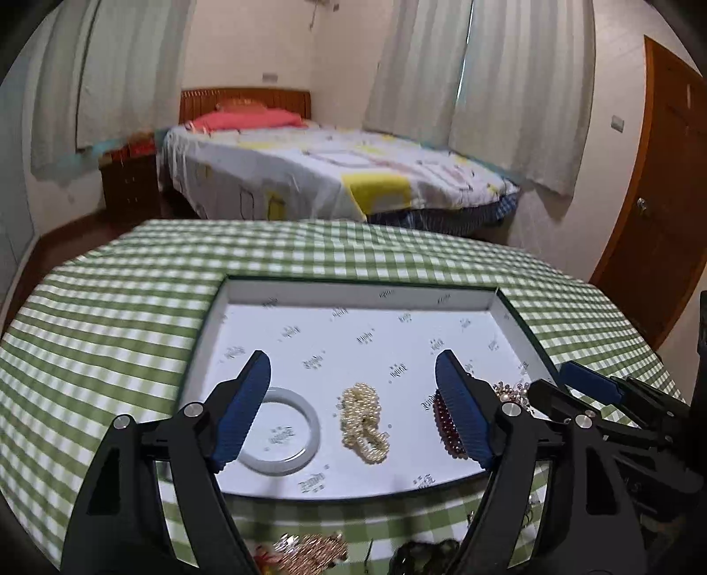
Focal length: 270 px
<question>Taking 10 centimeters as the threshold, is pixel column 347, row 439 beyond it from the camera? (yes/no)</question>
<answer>Yes.</answer>
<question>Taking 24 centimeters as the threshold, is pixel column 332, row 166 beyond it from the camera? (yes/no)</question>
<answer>Yes.</answer>
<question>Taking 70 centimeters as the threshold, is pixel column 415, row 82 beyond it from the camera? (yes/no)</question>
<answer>Yes.</answer>
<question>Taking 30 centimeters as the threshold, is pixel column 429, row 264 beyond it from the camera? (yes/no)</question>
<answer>Yes.</answer>
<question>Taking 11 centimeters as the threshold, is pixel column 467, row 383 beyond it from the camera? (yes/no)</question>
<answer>No.</answer>
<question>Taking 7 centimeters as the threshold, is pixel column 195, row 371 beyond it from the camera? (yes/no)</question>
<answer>Yes.</answer>
